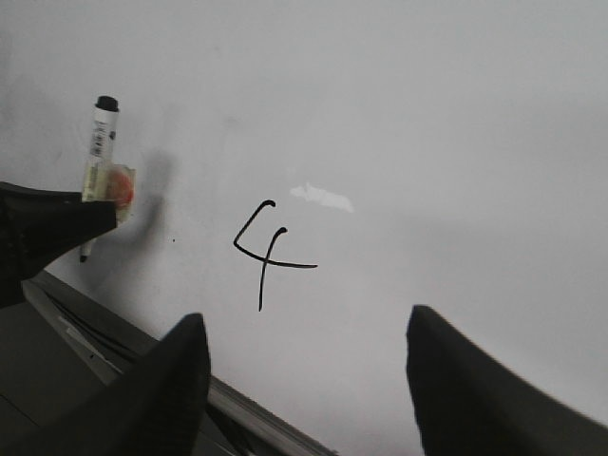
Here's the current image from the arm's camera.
Out of the surface at (85, 278) and the surface at (545, 360), closest to the camera is the surface at (545, 360).
The camera is separated from the surface at (393, 117) by two hundred seventy-six millimetres.
The surface at (292, 340) and the surface at (178, 40) differ in depth, and the closer of them is the surface at (292, 340).
The picture puts the surface at (232, 275) at a depth of three hundred fifty-three millimetres.
From the viewpoint of this photo, the surface at (389, 132) is two hundred seventy-seven millimetres away.
